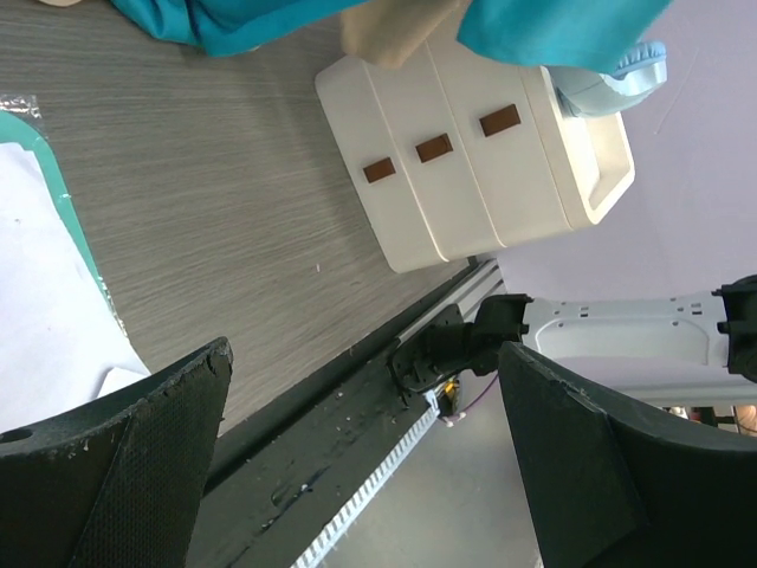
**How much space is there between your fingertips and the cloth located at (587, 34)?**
Looks like 29.6 centimetres.

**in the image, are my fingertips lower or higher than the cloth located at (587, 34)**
The fingertips are lower in the image.

